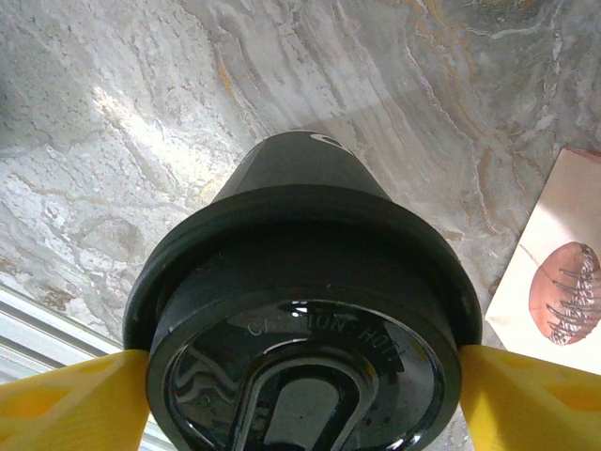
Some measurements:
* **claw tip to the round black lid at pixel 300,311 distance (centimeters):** 2.9
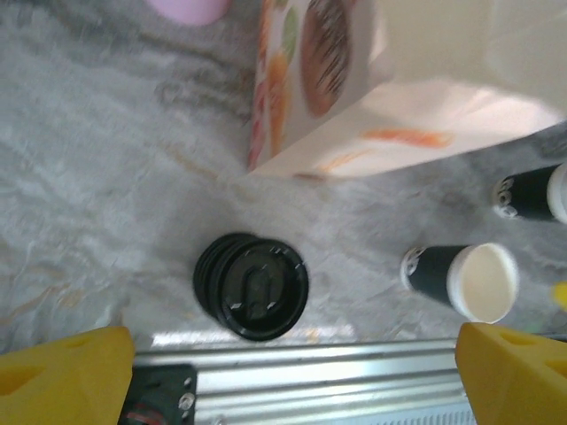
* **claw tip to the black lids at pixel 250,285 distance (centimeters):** 22.0
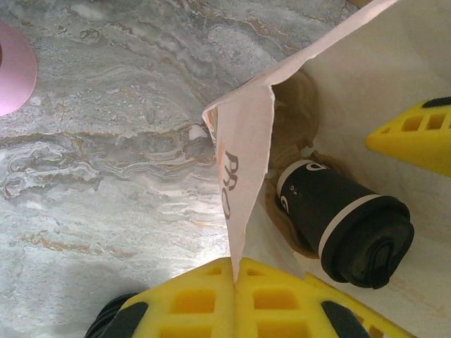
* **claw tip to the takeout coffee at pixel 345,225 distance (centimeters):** 9.7
